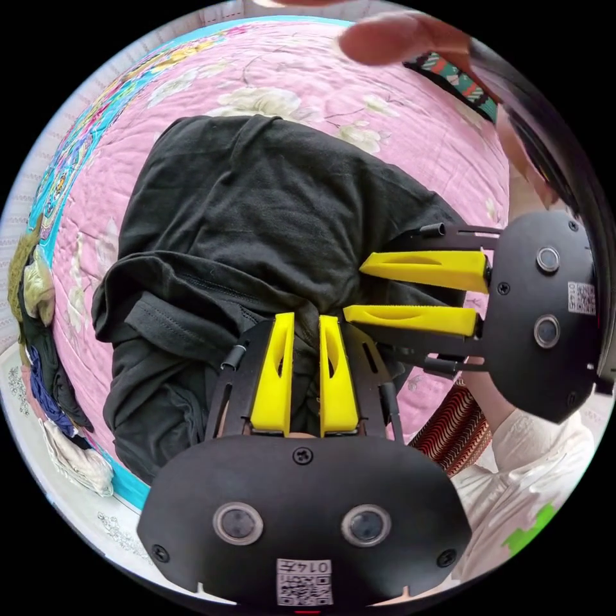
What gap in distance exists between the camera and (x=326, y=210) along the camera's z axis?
15.8cm

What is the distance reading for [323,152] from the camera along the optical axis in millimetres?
143

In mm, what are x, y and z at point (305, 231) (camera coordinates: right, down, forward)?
(-6, -79, 161)

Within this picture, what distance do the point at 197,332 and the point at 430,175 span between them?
35.6 cm

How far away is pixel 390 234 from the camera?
16.7cm

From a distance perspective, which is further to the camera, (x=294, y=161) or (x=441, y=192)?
(x=441, y=192)

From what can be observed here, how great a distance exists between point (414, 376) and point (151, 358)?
332 mm

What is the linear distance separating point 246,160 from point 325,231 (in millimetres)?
121

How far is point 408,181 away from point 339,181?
0.083m

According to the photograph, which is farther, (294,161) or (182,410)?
(182,410)

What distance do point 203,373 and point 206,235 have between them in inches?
5.95

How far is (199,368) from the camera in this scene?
0.177 meters

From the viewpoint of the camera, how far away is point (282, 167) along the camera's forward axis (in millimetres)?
148

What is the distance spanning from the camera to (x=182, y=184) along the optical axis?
14.1cm

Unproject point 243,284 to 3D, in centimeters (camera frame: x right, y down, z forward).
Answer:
(-6.5, -2.9, 16.3)

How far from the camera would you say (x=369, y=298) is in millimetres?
181

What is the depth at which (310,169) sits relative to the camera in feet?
0.488

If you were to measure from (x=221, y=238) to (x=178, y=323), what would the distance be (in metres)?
0.094

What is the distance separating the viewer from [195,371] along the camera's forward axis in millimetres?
177

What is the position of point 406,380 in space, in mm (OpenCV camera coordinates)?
(130, 91, 218)

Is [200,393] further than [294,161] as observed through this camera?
Yes
